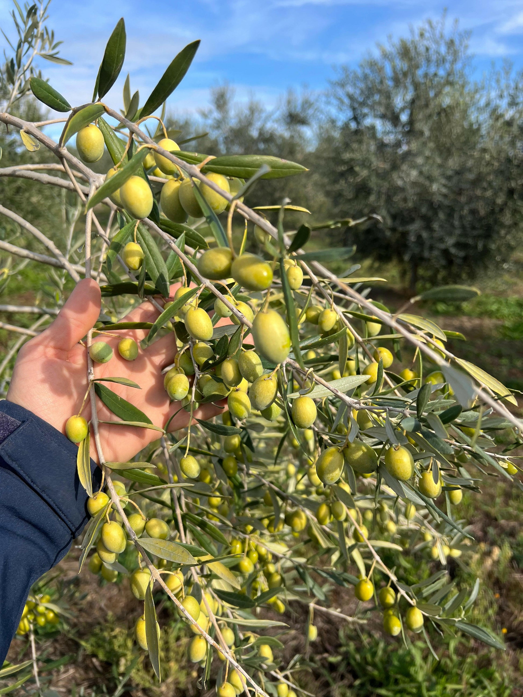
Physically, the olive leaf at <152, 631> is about 6.3 centimeters in length.
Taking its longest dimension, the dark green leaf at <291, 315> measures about 5.5 centimeters.
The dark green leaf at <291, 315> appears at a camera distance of 28.6 centimeters.
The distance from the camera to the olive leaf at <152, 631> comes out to 39.1 centimeters.
